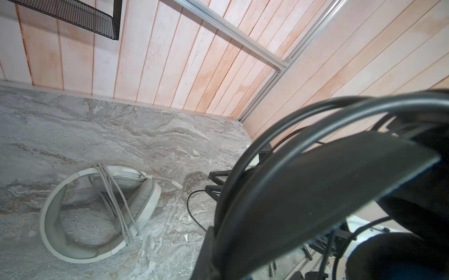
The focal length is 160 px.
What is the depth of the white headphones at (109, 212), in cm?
30.7
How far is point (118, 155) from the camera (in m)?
0.468
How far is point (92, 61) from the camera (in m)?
0.491
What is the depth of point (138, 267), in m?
0.349
